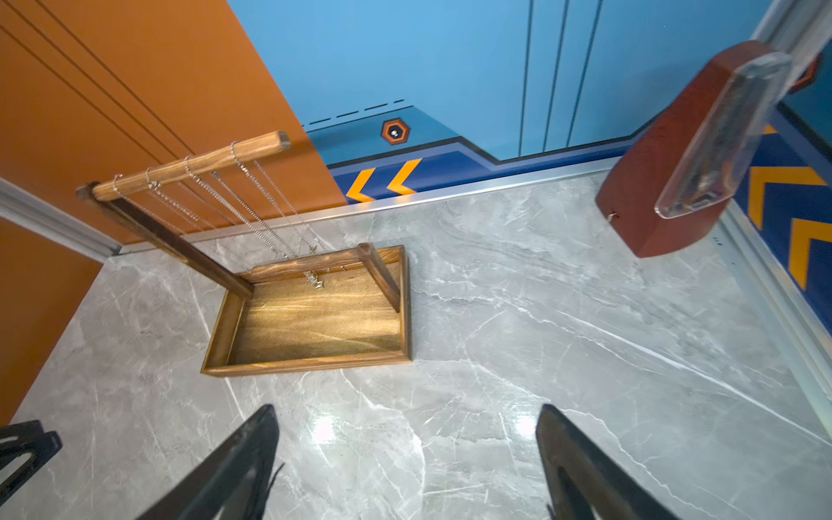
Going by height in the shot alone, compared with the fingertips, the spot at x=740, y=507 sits lower.
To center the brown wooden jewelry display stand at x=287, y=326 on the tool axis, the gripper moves 19.0 centimetres left and 21.1 centimetres down.
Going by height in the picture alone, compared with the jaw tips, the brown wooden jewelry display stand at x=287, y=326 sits higher.
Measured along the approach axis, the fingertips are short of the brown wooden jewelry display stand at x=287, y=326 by 29.7 centimetres.
